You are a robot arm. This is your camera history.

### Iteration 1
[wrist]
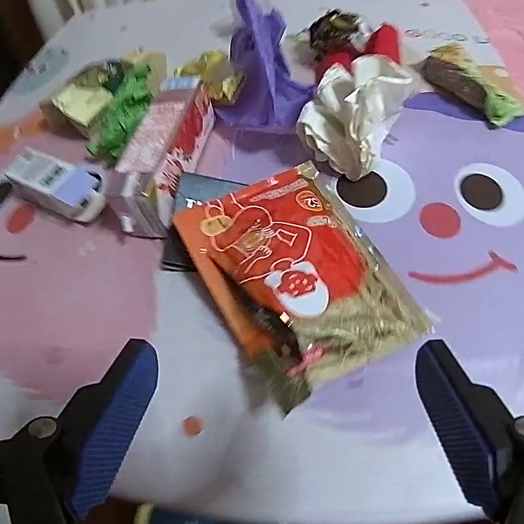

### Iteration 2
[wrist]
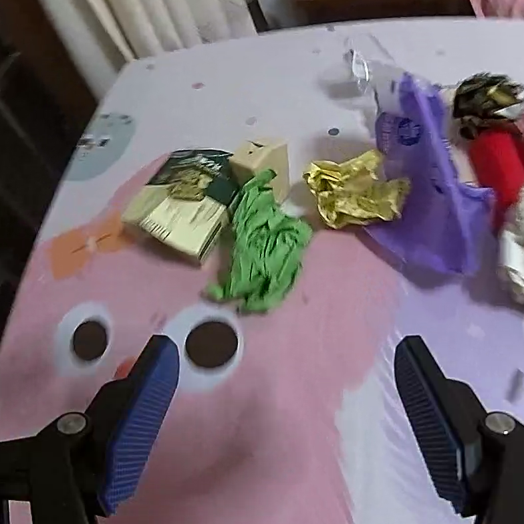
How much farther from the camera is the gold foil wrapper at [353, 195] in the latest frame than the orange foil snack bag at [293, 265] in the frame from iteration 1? 0.054 meters
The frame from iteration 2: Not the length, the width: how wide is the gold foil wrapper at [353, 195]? 0.074 meters
